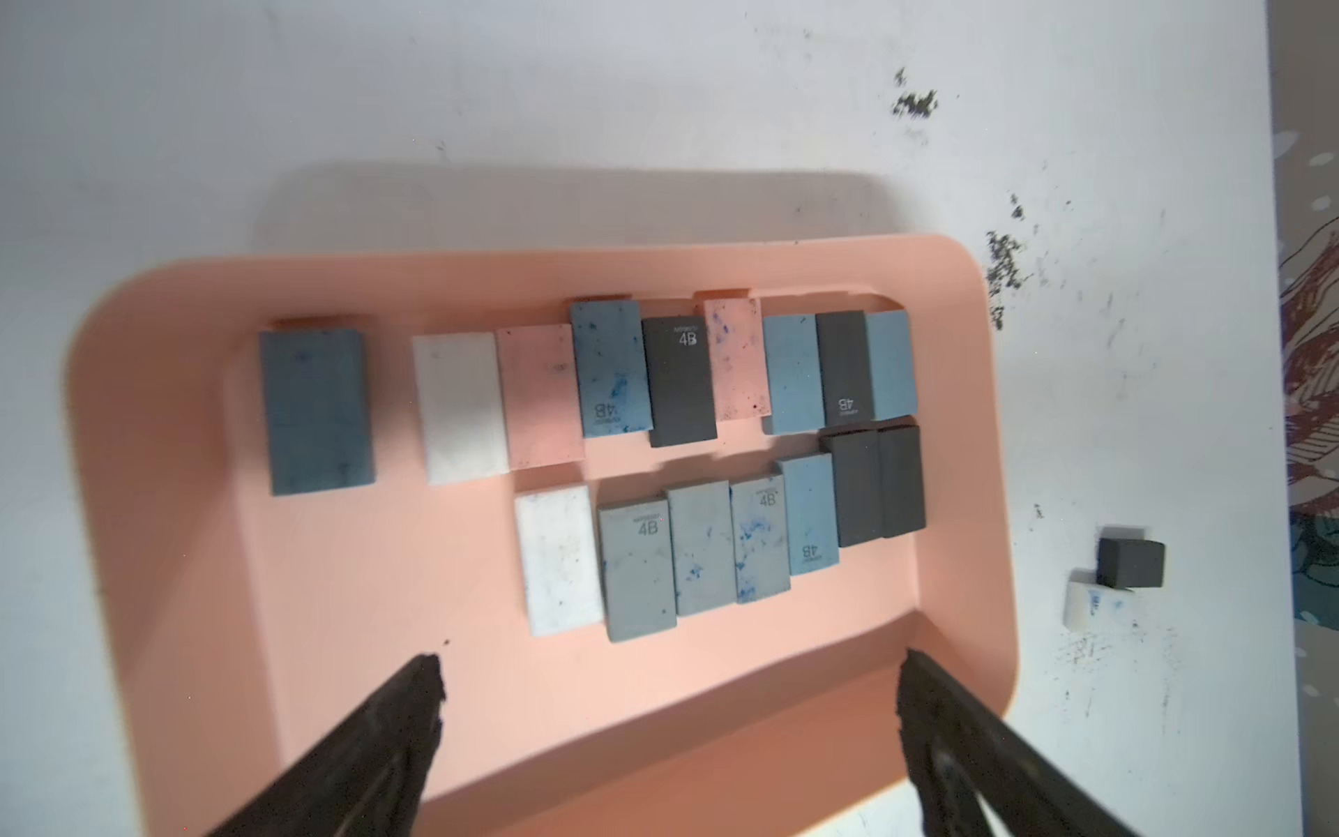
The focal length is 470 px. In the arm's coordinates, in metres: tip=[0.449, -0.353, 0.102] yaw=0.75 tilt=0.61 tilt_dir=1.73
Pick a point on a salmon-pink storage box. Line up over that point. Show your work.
Salmon-pink storage box: pixel (722, 725)
Spot straight below the gripper: (591, 570)
Gap right in the picture ≈ 0.057 m
Gap up in the picture ≈ -0.068 m
Picture right, in the arm's axes = (cos(yaw), sin(yaw)) = (cos(0.75), sin(0.75)) = (0.732, 0.682)
Picture up, in the arm's axes = (-sin(yaw), cos(yaw)) = (-0.682, 0.732)
Move = gap right × picture right + gap up × picture up = 0.057 × (0.732, 0.682) + (-0.068) × (-0.682, 0.732) = (0.088, -0.011) m
New position = tip + move = (0.449, -0.353) + (0.088, -0.011) = (0.537, -0.364) m
Length of the move = √(0.088² + (-0.011)²) = 0.089 m
Lined up to begin with (within 0.02 m)? 0.089 ≥ 0.02, so no
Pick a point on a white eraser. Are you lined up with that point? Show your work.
White eraser: pixel (453, 358)
Spot straight below the gripper: (591, 570)
Gap right in the picture ≈ -0.043 m
Gap up in the picture ≈ 0.066 m
Picture right, in the arm's axes = (cos(yaw), sin(yaw)) = (cos(0.75), sin(0.75)) = (0.732, 0.682)
Picture up, in the arm's axes = (-sin(yaw), cos(yaw)) = (-0.682, 0.732)
Move = gap right × picture right + gap up × picture up = -0.043 × (0.732, 0.682) + 0.066 × (-0.682, 0.732) = (-0.076, 0.019) m
New position = tip + move = (0.449, -0.353) + (-0.076, 0.019) = (0.373, -0.334) m
Length of the move = √((-0.076)² + 0.019²) = 0.078 m
Lined up (within 0.02 m)? 0.078 ≥ 0.02, so no
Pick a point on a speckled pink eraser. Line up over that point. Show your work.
Speckled pink eraser: pixel (732, 318)
Spot straight below the gripper: (591, 570)
Gap right in the picture ≈ 0.055 m
Gap up in the picture ≈ 0.085 m
Picture right, in the arm's axes = (cos(yaw), sin(yaw)) = (cos(0.75), sin(0.75)) = (0.732, 0.682)
Picture up, in the arm's axes = (-sin(yaw), cos(yaw)) = (-0.682, 0.732)
Move = gap right × picture right + gap up × picture up = 0.055 × (0.732, 0.682) + 0.085 × (-0.682, 0.732) = (-0.018, 0.100) m
New position = tip + move = (0.449, -0.353) + (-0.018, 0.100) = (0.431, -0.253) m
Length of the move = √((-0.018)² + 0.100²) = 0.102 m
Lined up to begin with (within 0.02 m)? 0.102 ≥ 0.02, so no
